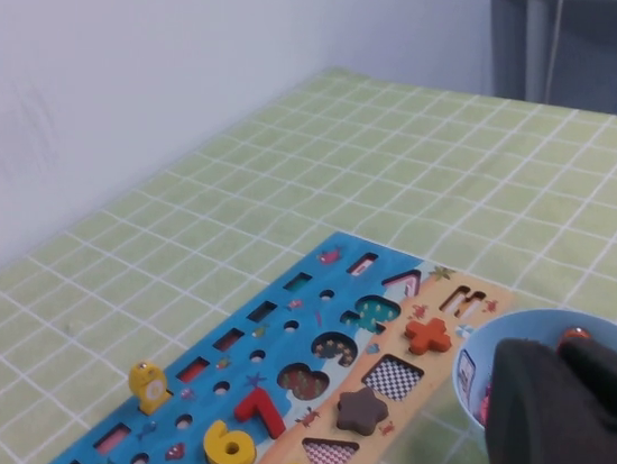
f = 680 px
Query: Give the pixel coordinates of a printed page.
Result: no printed page in this image
Query: When you look at this picture and think about how far things are from the camera, which would you say is nearer, the spot at pixel (184, 119) or the spot at pixel (588, 245)?
Result: spot at pixel (588, 245)
Query: Depth order question: does the spot at pixel (427, 79) come after the spot at pixel (62, 203) going away from the camera?
Result: yes
Query: Where in the image do you see a small yellow token, and how far from the camera (in cm)?
Result: (149, 385), 48 centimeters
